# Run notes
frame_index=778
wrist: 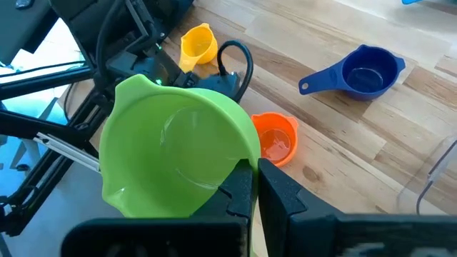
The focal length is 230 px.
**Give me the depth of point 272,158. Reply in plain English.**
Depth: 15.5in.

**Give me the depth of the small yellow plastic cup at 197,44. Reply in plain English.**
About 19.1in from the camera.

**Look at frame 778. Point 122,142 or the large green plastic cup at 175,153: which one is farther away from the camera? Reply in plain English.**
The large green plastic cup at 175,153 is more distant.

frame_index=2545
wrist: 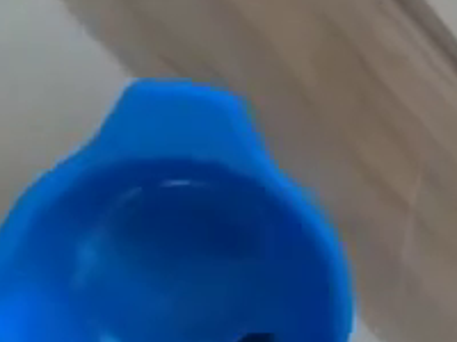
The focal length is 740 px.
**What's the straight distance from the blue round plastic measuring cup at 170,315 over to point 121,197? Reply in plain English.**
I'd say 0.9in.

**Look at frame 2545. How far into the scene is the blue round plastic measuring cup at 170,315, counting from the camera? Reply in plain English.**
Maybe 4.9in.

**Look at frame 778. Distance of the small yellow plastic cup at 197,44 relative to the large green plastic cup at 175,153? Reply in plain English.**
I'd say 15.4in.

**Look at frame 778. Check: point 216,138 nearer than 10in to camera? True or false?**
True

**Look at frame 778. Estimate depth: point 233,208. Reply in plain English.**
The depth is 2.4in.

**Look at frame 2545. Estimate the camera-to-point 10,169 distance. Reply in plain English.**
It's about 5.2in away.

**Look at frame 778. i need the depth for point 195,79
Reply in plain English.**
Looks like 12.7in.

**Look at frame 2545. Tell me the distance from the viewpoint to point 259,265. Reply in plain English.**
Approximately 4.8in.

